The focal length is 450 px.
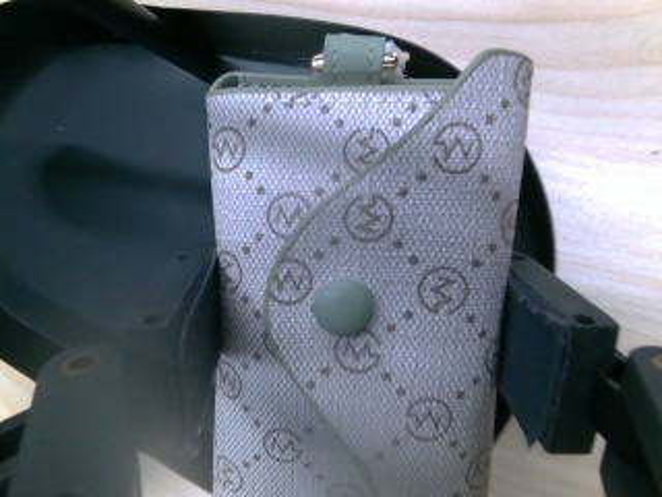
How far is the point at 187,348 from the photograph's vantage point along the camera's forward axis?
0.225 feet

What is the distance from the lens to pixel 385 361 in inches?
3.06

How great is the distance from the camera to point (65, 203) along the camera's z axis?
0.211 m

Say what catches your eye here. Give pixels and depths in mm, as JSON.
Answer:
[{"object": "key pouch", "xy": [365, 280], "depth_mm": 76}, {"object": "tray floor", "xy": [75, 208], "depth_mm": 208}]

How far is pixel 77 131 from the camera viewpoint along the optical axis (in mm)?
209

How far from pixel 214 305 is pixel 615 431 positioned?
0.218 feet

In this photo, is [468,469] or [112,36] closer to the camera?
[468,469]

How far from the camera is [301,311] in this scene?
7.7cm

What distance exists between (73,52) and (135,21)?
92mm

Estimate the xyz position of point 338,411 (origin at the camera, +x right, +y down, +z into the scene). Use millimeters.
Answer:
(1, 29, 80)

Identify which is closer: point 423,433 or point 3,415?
point 423,433

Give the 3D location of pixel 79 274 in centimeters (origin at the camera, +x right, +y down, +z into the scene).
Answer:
(-11.9, 1.2, 20.6)

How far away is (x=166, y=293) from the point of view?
74 millimetres

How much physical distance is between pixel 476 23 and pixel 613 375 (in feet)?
0.405

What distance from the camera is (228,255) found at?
0.079 m

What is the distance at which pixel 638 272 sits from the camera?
0.436ft

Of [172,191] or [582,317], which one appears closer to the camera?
[582,317]

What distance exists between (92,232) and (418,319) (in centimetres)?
18.0
